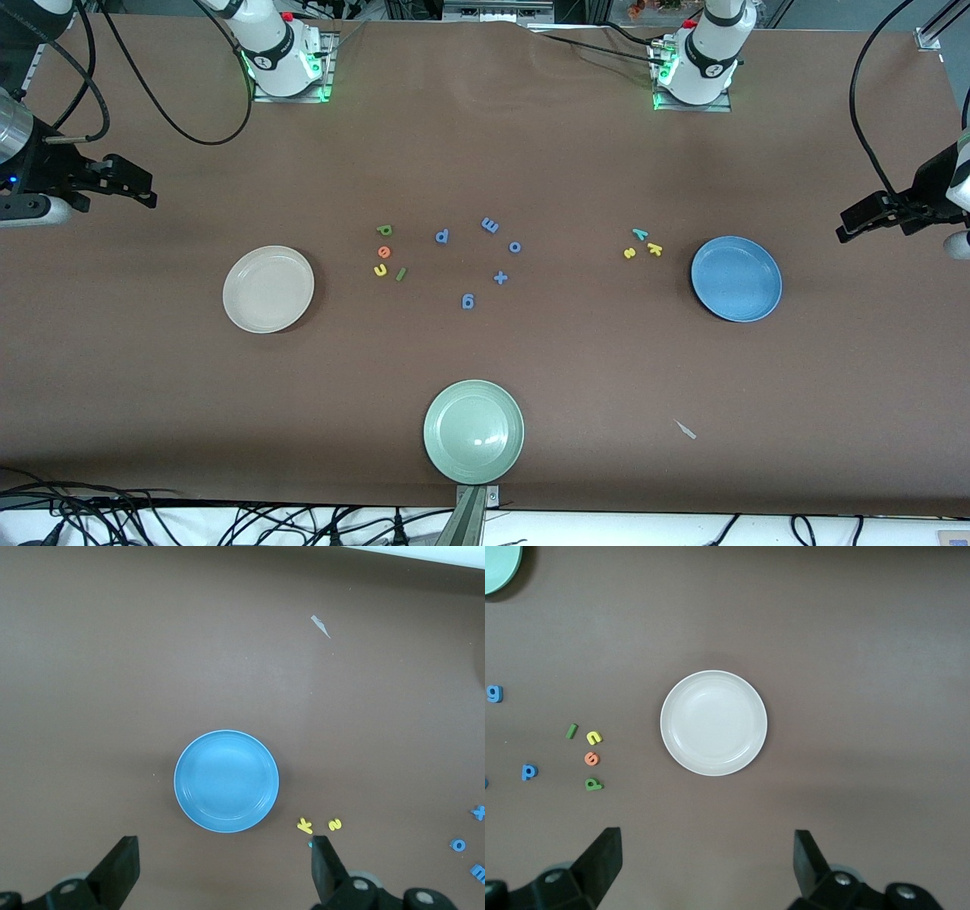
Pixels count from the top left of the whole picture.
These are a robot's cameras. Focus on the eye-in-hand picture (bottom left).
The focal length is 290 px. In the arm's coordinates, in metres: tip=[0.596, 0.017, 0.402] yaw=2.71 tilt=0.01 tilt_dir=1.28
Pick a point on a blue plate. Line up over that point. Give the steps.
Blue plate: at (227, 780)
Where the gripper would land: (239, 742)
Error right in the image ≈ -0.024 m
Error up in the image ≈ -0.075 m
Image right, in the arm's axes = (cos(yaw), sin(yaw)) = (cos(2.71), sin(2.71)) = (-0.908, 0.418)
Image up, in the arm's axes = (-sin(yaw), cos(yaw)) = (-0.418, -0.908)
Move = error right · image right + error up · image up = -0.024 · (-0.908, 0.418) + (-0.075) · (-0.418, -0.908) = (0.053, 0.058) m
Goal = tip + move = (0.596, 0.017) + (0.053, 0.058) = (0.649, 0.075) m
Distance to move = √(0.053² + 0.058²) = 0.079 m
Lined up before moving (within 0.02 m)? 0.079 ≥ 0.02, so no
